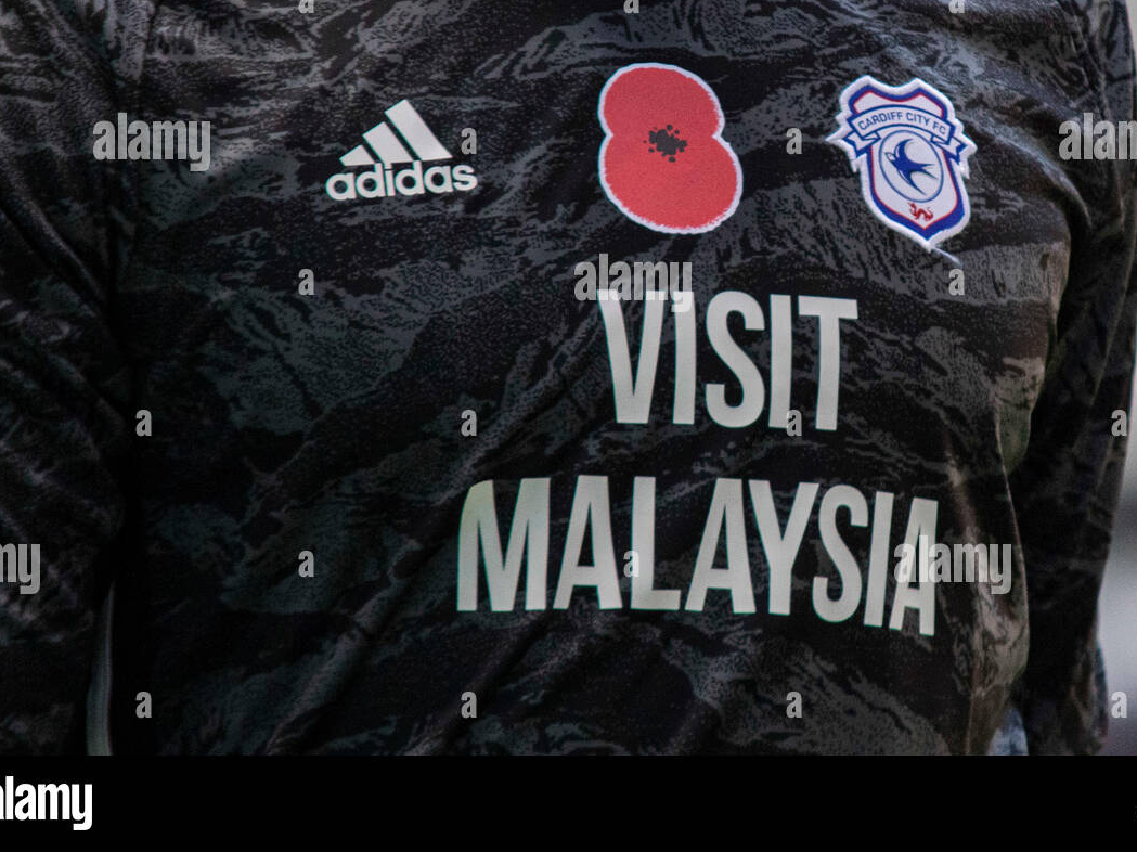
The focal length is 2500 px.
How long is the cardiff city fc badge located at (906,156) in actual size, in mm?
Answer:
88 millimetres
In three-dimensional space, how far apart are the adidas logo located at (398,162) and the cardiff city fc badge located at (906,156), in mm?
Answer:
254 millimetres
